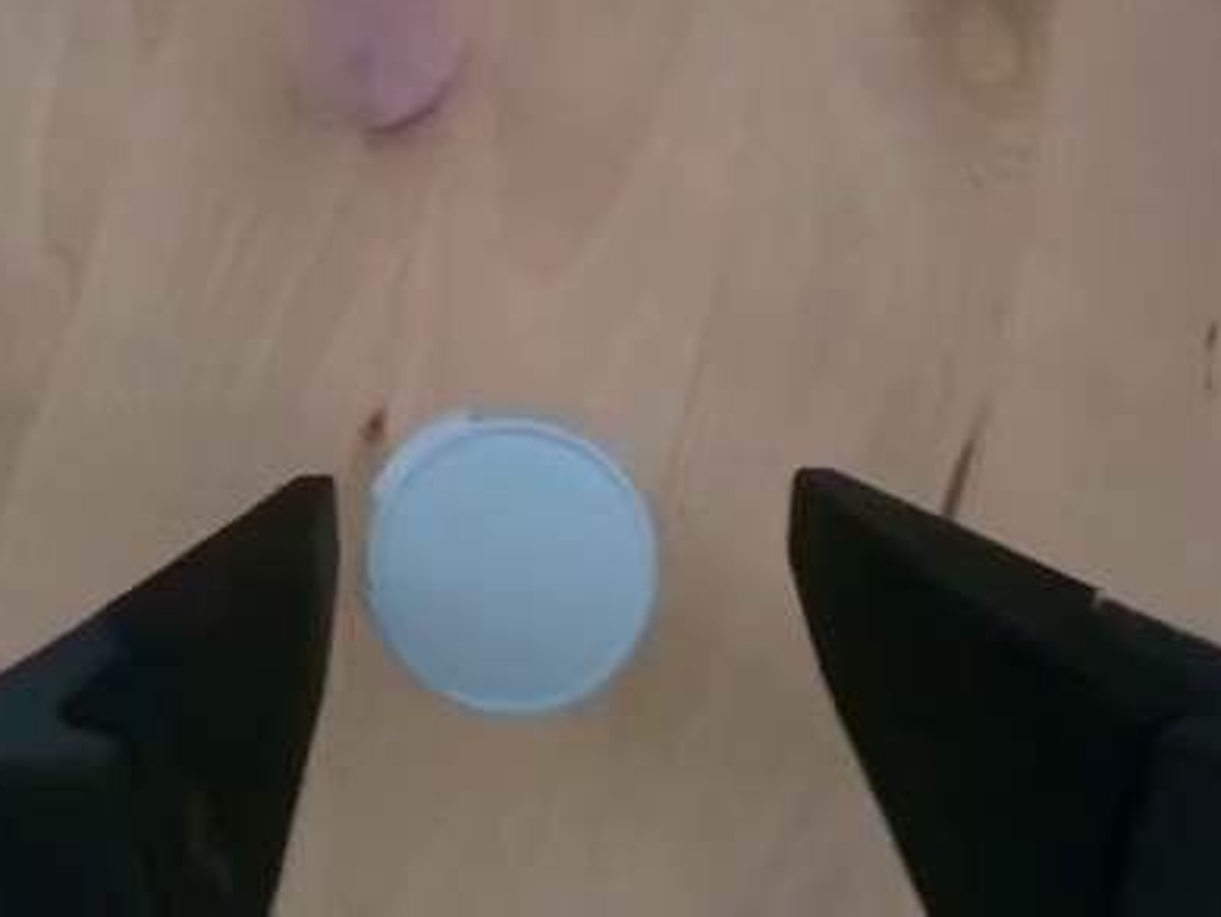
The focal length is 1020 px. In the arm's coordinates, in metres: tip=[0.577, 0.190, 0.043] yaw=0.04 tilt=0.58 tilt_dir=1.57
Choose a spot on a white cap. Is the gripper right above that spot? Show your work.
White cap: pixel (516, 544)
Going straight down, the gripper lands at: (579, 523)
Gap right in the picture: about -0.008 m
Gap up in the picture: about -0.004 m
Picture right, in the arm's axes = (cos(yaw), sin(yaw)) = (cos(0.04), sin(0.04)) = (0.999, 0.040)
Picture up, in the arm's axes = (-sin(yaw), cos(yaw)) = (-0.040, 0.999)
Move = gap right * picture right + gap up * picture up = -0.008 * (0.999, 0.040) + (-0.004) * (-0.040, 0.999) = (-0.008, -0.004) m
Target = tip + move = (0.577, 0.190) + (-0.008, -0.004) = (0.569, 0.186) m
Distance to move = sqrt((-0.008)^2 + (-0.004)^2) = 0.009 m
Lined up (within 0.02 m)? 0.009 < 0.02, so yes
